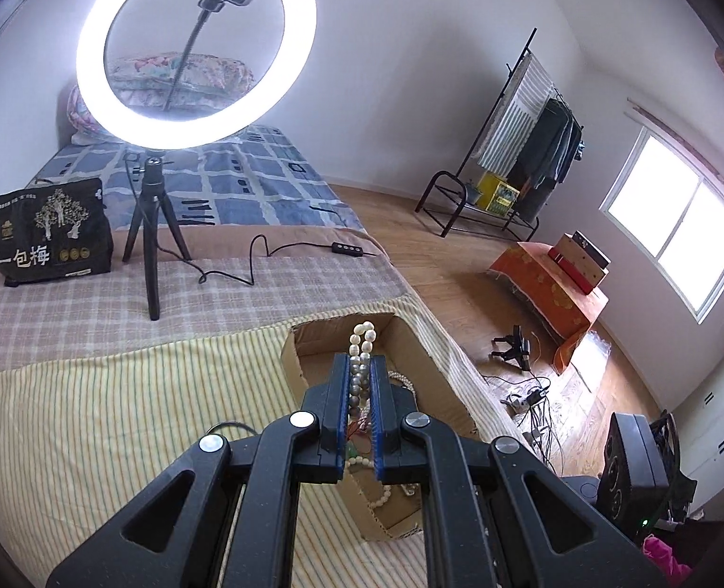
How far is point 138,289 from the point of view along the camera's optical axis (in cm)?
33.0

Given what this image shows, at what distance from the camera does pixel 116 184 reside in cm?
48.1

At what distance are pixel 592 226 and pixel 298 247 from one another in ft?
10.352

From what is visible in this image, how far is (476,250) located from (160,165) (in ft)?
6.612

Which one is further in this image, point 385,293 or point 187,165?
point 187,165

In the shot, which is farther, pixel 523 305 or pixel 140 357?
pixel 523 305

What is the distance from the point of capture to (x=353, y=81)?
1341 millimetres

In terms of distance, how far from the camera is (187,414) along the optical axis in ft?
0.827

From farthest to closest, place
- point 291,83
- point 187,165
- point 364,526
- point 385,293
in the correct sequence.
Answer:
point 187,165
point 385,293
point 291,83
point 364,526

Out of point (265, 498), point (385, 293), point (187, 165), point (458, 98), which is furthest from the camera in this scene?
point (458, 98)

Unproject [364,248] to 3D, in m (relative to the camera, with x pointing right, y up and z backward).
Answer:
(0.005, 0.102, -0.657)

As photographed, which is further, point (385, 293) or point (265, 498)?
point (385, 293)

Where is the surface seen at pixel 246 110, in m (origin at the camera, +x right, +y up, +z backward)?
(-0.124, 0.197, -0.251)

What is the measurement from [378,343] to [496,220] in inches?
110.23

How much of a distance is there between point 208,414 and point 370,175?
1917 millimetres

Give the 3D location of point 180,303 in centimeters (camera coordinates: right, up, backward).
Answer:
(-25.4, -1.4, -35.2)

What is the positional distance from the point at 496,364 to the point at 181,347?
3.728 feet

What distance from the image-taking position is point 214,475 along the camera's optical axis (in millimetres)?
54

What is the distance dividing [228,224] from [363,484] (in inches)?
19.87

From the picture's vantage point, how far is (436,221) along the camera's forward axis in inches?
80.80

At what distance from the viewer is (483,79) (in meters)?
1.601

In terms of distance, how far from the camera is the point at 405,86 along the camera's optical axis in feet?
4.860

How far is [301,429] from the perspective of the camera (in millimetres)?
75
